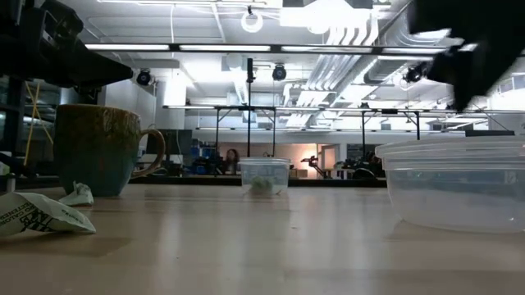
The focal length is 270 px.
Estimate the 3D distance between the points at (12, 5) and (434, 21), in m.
0.550
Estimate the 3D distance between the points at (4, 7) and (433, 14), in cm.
54.4
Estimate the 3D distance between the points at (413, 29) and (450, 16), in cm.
3.7
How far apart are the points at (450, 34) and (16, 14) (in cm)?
57.8
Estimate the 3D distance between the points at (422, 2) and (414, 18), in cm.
1.8
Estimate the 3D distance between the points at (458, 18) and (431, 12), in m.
0.042
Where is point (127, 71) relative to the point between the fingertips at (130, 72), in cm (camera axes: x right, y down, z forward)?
0.2, 0.3, -1.3
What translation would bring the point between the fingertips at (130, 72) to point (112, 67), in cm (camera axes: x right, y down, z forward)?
-1.5, -0.1, -2.3
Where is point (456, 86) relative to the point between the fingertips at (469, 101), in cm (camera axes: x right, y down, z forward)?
0.7, -2.2, 2.8
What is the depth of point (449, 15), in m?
0.300
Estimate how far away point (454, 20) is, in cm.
30.7
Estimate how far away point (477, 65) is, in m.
0.257
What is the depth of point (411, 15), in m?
0.316
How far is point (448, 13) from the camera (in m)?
0.298
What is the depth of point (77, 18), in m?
0.404
